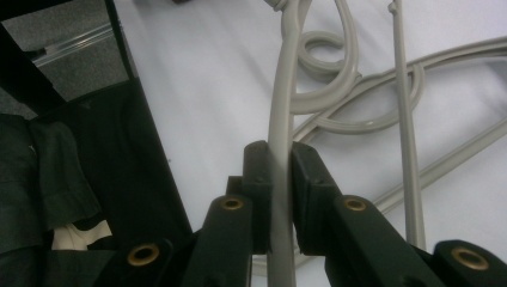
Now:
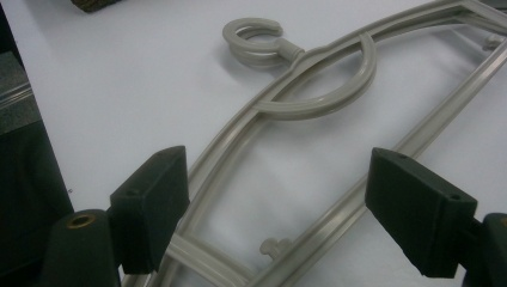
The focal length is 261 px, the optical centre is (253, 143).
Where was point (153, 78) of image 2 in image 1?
[231, 76]
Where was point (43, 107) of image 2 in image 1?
[148, 90]
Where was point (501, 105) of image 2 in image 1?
out of view
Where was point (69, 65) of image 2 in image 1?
[165, 55]
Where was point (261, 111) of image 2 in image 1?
[318, 126]
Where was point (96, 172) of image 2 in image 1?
[188, 150]
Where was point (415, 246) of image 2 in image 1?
on the gripper
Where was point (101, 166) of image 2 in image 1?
[191, 146]
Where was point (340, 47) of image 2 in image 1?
[393, 74]
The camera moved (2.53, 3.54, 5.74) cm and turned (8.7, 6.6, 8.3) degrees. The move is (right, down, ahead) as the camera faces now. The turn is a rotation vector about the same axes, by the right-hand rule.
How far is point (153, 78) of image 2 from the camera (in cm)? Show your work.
Match in image 1: (231, 76)
Lens distortion: small
With the camera's turn undone = (231, 76) rotated by (-8.7, -6.6, -8.3) degrees = (195, 122)
Parallax in y = 122 − 78 = 44 px
Pixels from centre = 122 − 143 = -21 px
Depth = (focal length × move down − pixels from centre × move ahead) ÷ parallax = (261 × 3.54 − (-21) × 5.74) ÷ 44 = (923.94 − (-120.54)) ÷ 44 = 1044.48 ÷ 44 = 23.7 cm
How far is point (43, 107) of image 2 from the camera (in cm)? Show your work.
Match in image 1: (148, 90)
Lens distortion: small
With the camera's turn undone = (148, 90) rotated by (-8.7, -6.6, -8.3) degrees = (109, 147)
Parallax in x = 109 − 43 = 66 px
Pixels from centre = 109 − 253 = -144 px
Depth = (focal length × move right − pixels from centre × move ahead) ÷ parallax = (261 × 2.53 − (-144) × 5.74) ÷ 66 = (660.33 − (-826.56)) ÷ 66 = 1486.89 ÷ 66 = 22.5 cm
